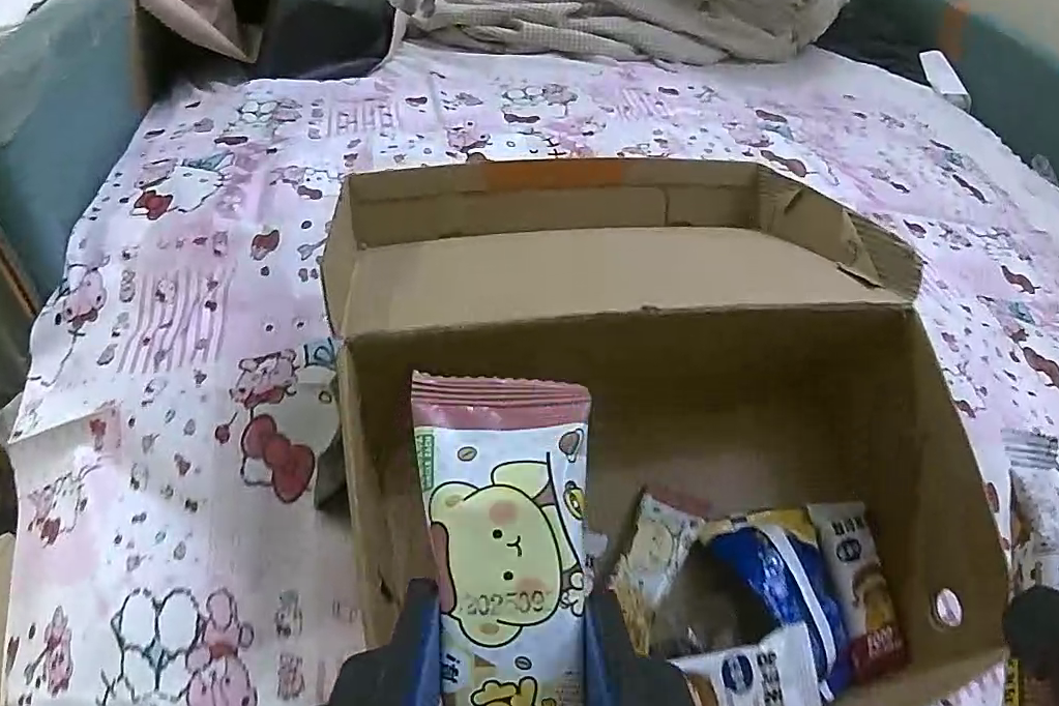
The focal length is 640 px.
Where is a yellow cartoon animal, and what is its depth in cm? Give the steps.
Pixel: (507, 564)
Edges: (481, 486), (522, 627)
Size in pixels = sqrt((522 - 481)**2 + (627 - 486)**2) = 147 px
True size ~ 2.7 cm
Distance = focal length * true size / size in pixels = 640 * 2.7 / 147 = 11.8 cm
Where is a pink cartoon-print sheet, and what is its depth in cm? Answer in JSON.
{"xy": [180, 587], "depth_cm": 30.4}
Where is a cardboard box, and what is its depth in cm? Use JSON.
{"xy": [738, 325], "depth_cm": 27.0}
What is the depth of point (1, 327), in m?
0.407
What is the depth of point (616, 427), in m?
0.341
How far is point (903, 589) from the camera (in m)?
0.302
